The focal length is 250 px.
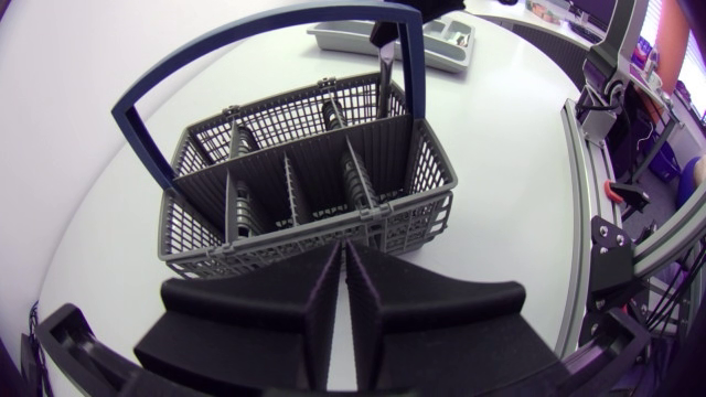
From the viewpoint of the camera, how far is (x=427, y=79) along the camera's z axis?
419 mm

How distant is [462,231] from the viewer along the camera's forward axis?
249 mm

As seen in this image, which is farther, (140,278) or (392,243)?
(140,278)

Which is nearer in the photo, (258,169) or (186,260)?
(186,260)

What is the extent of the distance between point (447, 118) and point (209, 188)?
335mm

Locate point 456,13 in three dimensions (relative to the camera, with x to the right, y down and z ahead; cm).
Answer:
(40.3, -59.0, 67.8)

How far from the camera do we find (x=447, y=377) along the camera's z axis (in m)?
0.027

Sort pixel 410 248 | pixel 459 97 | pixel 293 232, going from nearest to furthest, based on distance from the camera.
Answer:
pixel 293 232, pixel 410 248, pixel 459 97

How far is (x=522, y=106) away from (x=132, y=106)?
0.541m

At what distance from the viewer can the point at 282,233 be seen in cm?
14.9

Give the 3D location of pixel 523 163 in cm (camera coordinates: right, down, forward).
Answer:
(25.7, -2.3, 28.9)

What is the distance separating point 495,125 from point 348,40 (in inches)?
13.43

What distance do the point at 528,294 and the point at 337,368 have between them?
21.1 centimetres

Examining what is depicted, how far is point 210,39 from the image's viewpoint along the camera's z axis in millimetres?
103

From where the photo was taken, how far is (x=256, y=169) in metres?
0.197

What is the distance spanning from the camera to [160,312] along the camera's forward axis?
219 mm

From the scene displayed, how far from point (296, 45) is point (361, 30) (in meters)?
0.177

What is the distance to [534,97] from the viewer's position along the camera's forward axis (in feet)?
1.225

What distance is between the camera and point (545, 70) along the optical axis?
0.441 m

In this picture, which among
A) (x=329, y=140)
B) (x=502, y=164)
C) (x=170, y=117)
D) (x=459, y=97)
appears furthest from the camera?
(x=170, y=117)

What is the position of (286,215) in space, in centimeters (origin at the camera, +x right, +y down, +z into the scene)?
(-5.7, 3.6, 24.9)

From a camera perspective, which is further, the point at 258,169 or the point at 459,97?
the point at 459,97

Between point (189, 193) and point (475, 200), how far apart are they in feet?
1.005
